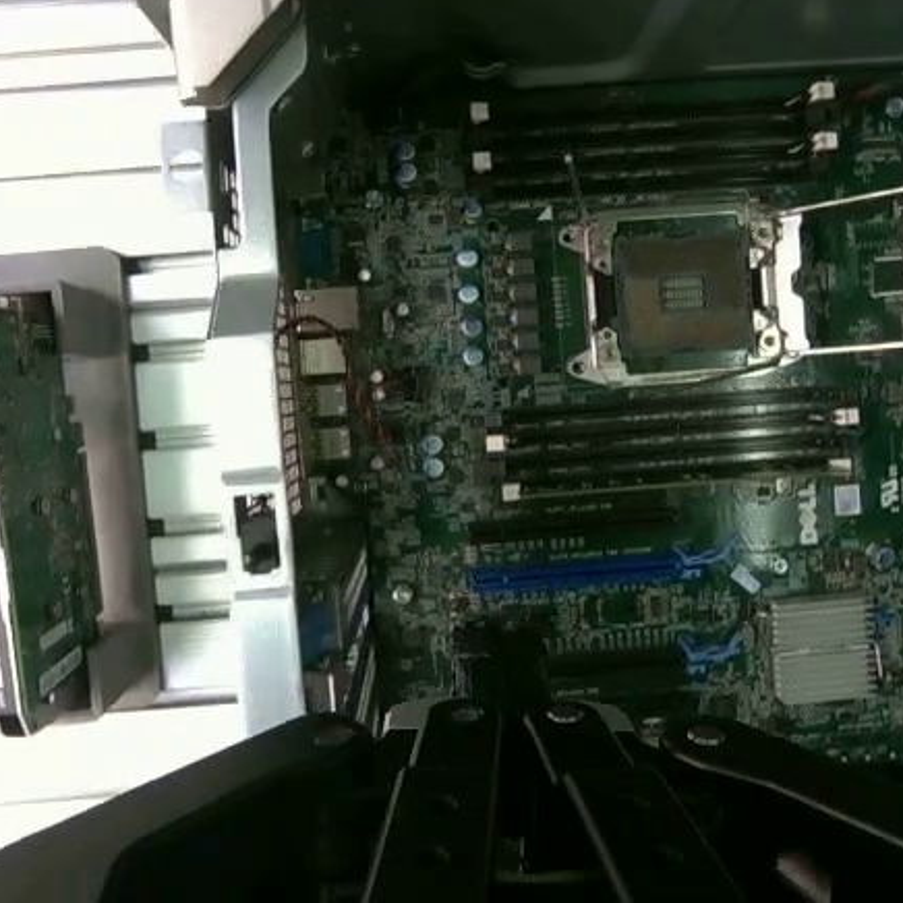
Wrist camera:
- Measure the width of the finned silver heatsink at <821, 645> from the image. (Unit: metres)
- ~0.043 metres
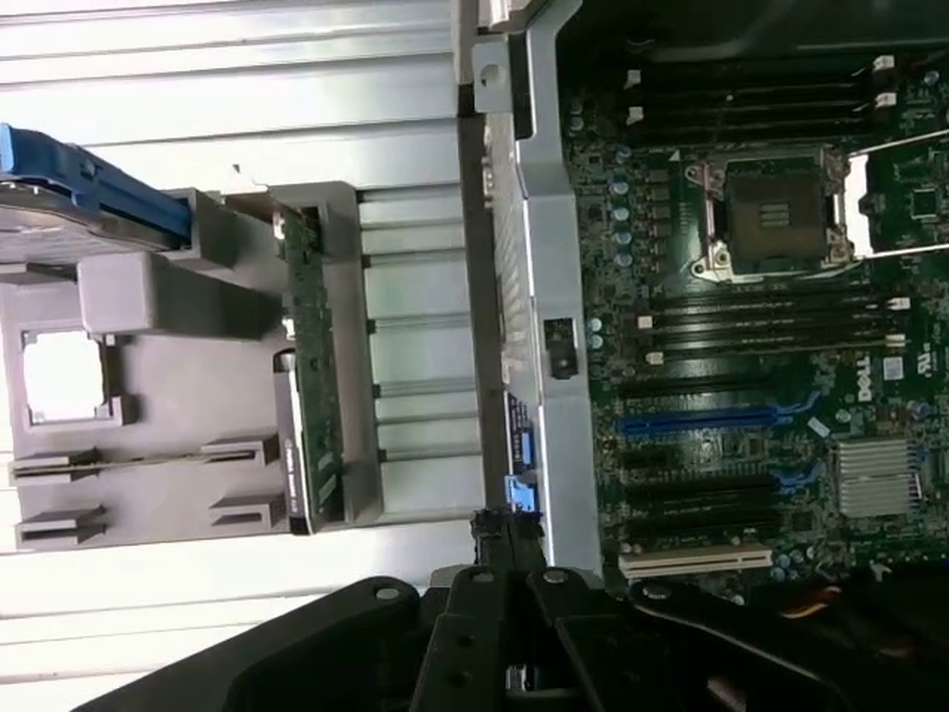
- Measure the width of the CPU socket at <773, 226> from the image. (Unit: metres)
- ~0.081 metres
